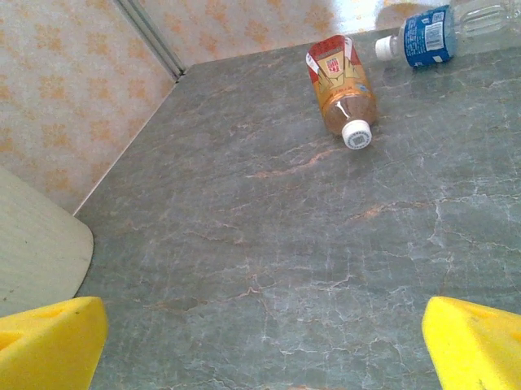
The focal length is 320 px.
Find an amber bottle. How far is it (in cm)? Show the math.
Position in the image: (341, 89)
Edge pixels: (318, 102), (369, 84)
Apparent size = √((369 − 318)² + (102 − 84)²) = 54 px
Actual size ≈ 6.3 cm
Depth = focal length × actual size / apparent size = 320 × 6.3 / 54 = 37.3 cm
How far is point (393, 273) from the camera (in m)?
0.285
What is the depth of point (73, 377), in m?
0.079
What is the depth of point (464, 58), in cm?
39.8
